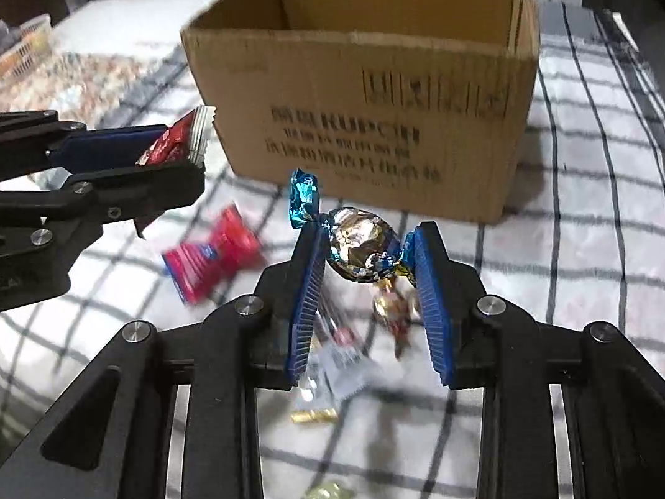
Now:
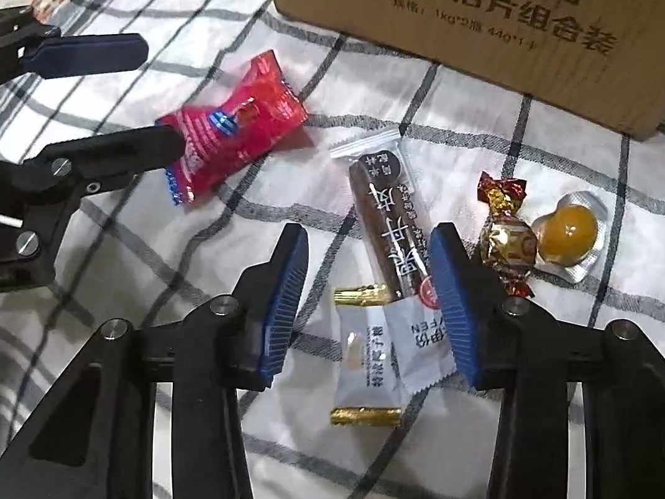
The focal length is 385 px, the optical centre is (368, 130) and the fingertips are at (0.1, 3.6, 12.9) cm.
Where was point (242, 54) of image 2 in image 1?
[213, 205]
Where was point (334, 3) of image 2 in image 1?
[270, 168]
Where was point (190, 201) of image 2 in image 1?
[193, 303]
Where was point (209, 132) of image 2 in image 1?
[201, 259]
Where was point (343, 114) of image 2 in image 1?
[284, 242]
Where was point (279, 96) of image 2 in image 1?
[242, 234]
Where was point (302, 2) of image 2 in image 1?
[250, 168]
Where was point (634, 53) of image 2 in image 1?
[455, 178]
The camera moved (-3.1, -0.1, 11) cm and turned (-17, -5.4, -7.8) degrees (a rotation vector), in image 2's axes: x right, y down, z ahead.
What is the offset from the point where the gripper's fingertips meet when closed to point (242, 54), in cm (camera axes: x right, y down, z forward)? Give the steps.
Same point in image 1: (213, 205)
Lens distortion: too large to triangulate
Estimated depth ~ 22.0 cm
Right of the camera ~ -7.6 cm
Down from the camera ~ -4.6 cm
From the fingertips = (right, down, depth) - fingertips = (-7.6, -4.6, 22.0) - (0.1, 3.6, 12.9) = (-7.7, -8.2, 9.1) cm
Between the fingers? no
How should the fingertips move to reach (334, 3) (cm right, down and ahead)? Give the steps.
Same point in image 1: (270, 168)
Lens distortion: too large to triangulate
Estimated depth ~ 20.1 cm
Right of the camera ~ -1.9 cm
Down from the camera ~ -6.9 cm
From the fingertips = (right, down, depth) - fingertips = (-1.9, -6.9, 20.1) - (0.1, 3.6, 12.9) = (-2.0, -10.5, 7.2) cm
Between the fingers? no
